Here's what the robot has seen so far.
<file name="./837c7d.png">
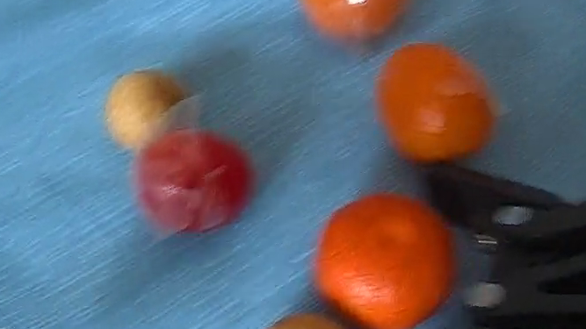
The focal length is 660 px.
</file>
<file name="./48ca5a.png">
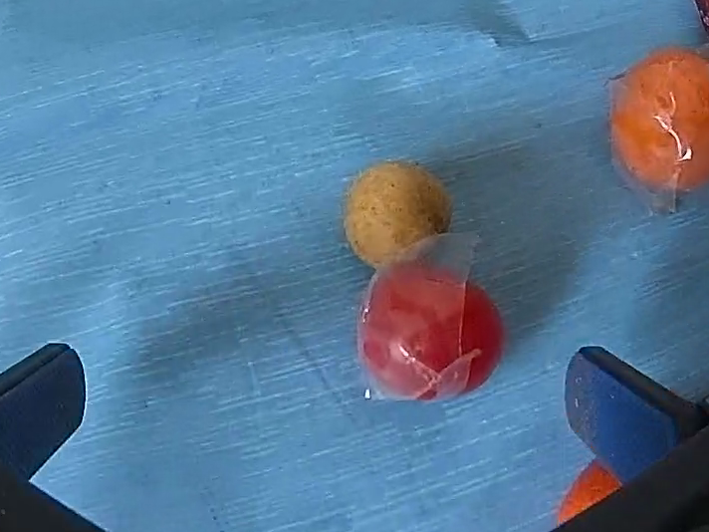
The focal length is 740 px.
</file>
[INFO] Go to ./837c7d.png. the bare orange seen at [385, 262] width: 36 millimeters
